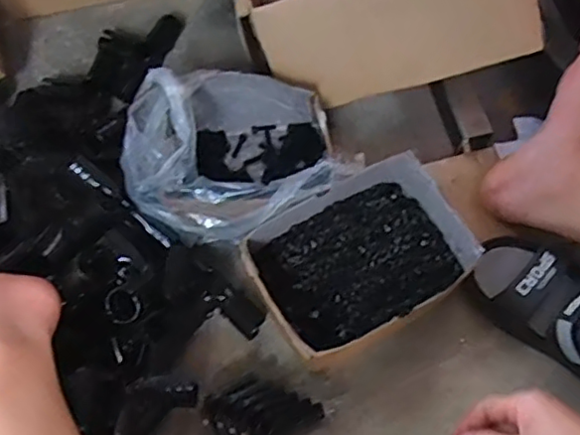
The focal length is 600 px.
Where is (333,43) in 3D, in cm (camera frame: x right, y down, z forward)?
(5.1, -20.5, 70.5)

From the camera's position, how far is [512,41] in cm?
68.9

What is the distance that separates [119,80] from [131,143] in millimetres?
217

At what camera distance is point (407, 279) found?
64.2 centimetres

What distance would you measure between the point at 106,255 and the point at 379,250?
28.6 centimetres

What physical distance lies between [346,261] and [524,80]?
343mm

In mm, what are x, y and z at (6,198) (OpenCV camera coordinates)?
(-273, -19, 577)

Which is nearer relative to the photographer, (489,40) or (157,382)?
(157,382)

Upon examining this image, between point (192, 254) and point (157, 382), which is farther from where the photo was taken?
point (192, 254)

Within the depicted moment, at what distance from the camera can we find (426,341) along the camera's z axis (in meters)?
0.656

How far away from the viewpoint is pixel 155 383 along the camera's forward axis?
1.887 feet

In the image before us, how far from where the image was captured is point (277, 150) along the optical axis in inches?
29.08

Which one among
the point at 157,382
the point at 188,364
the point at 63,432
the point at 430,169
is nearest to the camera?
the point at 63,432

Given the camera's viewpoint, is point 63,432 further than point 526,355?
No

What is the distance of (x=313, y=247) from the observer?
0.642 m

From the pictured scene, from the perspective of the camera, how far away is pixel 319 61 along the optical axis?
2.340 feet

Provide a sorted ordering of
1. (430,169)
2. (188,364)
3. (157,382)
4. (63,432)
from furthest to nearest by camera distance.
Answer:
(430,169), (188,364), (157,382), (63,432)

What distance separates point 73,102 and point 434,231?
1.535 ft

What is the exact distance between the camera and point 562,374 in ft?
2.092

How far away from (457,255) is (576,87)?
0.737ft

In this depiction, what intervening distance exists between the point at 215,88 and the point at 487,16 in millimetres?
324

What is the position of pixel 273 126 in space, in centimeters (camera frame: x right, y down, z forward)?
(-2.1, -11.5, 76.0)

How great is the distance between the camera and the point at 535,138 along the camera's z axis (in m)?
0.675
